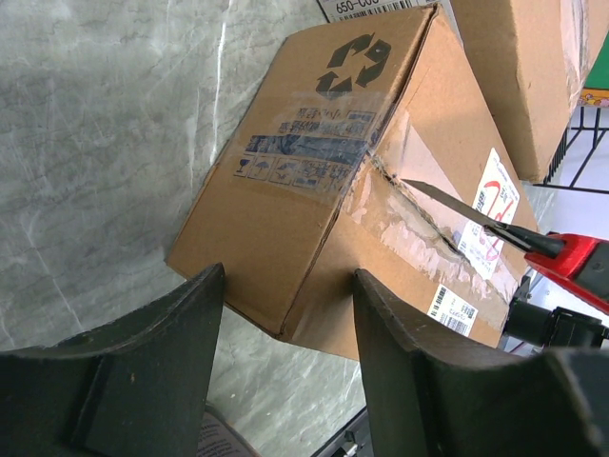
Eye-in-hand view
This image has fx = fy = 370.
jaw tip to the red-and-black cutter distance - 3.7 inches
